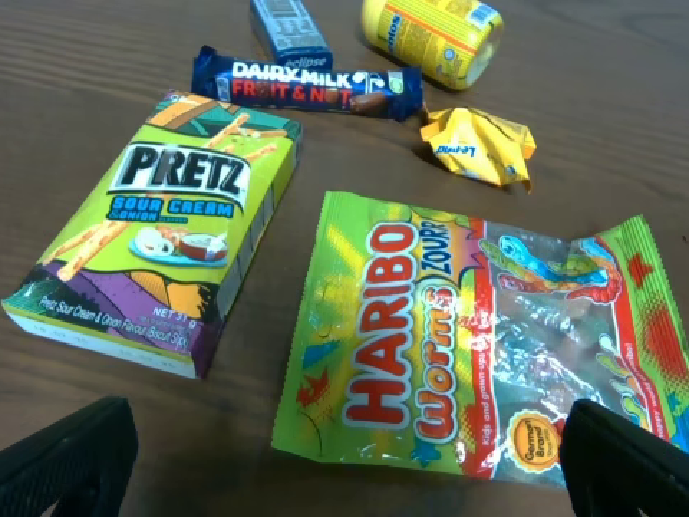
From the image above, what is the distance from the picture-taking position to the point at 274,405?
0.654 feet

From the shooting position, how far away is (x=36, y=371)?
0.635 ft

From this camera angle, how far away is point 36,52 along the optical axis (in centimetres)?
30.8

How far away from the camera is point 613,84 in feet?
1.266

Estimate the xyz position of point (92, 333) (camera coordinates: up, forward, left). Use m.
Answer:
(-0.029, 0.180, 0.098)

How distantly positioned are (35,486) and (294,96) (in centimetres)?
26.6

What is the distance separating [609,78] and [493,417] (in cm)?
33.6

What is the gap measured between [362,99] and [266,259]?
12.8 centimetres

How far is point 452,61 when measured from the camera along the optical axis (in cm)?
31.5

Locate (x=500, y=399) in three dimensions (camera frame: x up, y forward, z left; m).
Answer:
(-0.059, 0.195, -0.065)

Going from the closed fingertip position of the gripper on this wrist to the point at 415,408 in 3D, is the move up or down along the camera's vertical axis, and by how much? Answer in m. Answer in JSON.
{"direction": "down", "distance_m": 0.027}

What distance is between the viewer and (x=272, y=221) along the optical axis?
0.835ft

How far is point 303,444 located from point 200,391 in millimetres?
50

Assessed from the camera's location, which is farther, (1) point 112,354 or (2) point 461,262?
(2) point 461,262

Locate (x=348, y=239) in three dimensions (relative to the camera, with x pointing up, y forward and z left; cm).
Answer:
(1.0, 24.5, -0.2)

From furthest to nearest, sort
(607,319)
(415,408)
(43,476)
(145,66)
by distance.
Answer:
(145,66) > (607,319) > (415,408) > (43,476)

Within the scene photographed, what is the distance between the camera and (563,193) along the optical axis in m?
0.301

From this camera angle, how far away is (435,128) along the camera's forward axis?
0.275 m

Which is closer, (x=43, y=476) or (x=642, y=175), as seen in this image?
(x=43, y=476)

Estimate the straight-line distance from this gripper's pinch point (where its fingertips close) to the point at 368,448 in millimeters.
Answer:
99

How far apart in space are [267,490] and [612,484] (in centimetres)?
13.7

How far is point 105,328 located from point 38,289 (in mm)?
33

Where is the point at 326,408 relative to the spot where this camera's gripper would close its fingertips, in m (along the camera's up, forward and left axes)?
(-0.028, 0.097, 0.007)

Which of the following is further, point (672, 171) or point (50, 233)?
point (672, 171)

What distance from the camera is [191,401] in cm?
19.5

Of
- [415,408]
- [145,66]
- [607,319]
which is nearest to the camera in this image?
[415,408]

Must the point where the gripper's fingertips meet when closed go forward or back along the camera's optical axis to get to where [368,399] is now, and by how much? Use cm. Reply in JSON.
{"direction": "forward", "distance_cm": 9.7}
